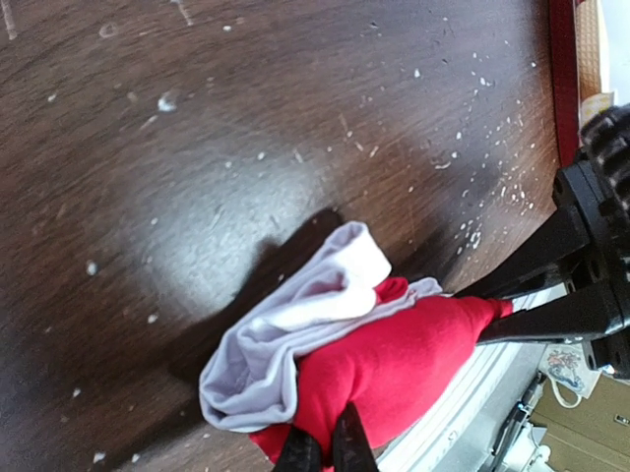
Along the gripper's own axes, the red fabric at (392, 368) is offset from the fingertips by 18mm to the right, 17mm up and 4mm forward.
